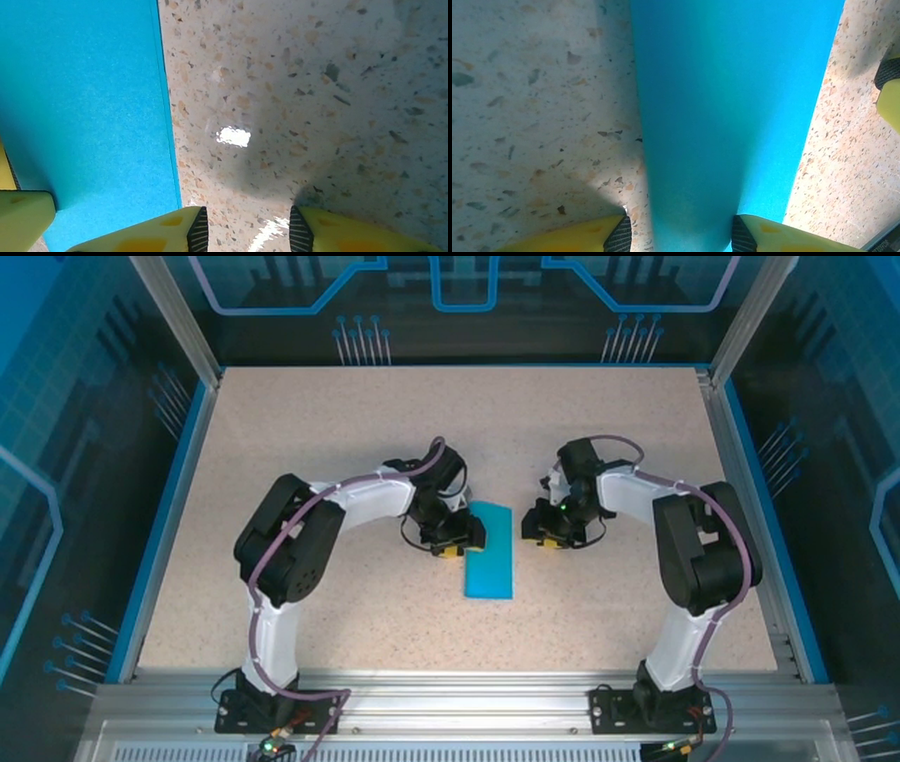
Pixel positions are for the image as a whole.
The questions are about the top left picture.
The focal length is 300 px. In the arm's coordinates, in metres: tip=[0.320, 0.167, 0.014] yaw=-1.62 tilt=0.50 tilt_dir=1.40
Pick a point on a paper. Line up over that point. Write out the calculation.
Paper: at (84, 76)
Spot straight below the gripper: (259, 206)
Gap right in the picture ≈ -0.068 m
Gap up in the picture ≈ 0.038 m
Picture right, in the arm's axes = (cos(yaw), sin(yaw)) = (cos(-1.62), sin(-1.62)) = (-0.049, -0.999)
Picture up, in the arm's axes = (-sin(yaw), cos(yaw)) = (0.999, -0.049)
Move = gap right × picture right + gap up × picture up = -0.068 × (-0.049, -0.999) + 0.038 × (0.999, -0.049) = (0.041, 0.066) m
Goal = tip + move = (0.320, 0.167) + (0.041, 0.066) = (0.361, 0.233) m
Distance to move = √(0.041² + 0.066²) = 0.078 m
Lined up before the move (within 0.02 m)? 0.078 ≥ 0.02, so no
